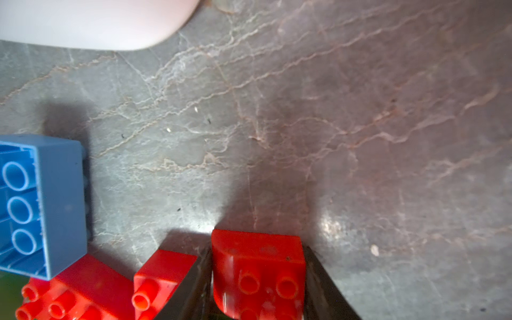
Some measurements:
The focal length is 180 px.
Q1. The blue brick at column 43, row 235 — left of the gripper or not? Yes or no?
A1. Yes.

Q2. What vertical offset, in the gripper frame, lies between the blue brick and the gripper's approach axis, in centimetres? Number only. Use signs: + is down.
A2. -1.7

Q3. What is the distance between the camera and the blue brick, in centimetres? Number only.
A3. 8.5

